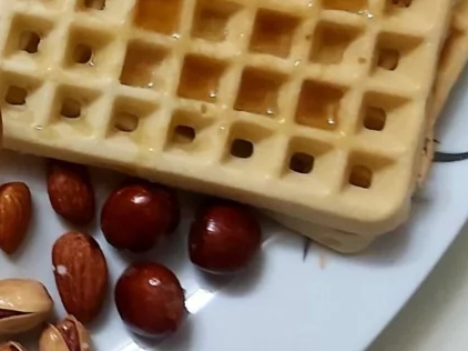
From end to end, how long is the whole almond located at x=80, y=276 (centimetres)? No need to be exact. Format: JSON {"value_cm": 2}
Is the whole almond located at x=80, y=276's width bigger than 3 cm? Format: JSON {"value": false}
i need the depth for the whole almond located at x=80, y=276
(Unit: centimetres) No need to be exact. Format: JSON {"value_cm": 34}
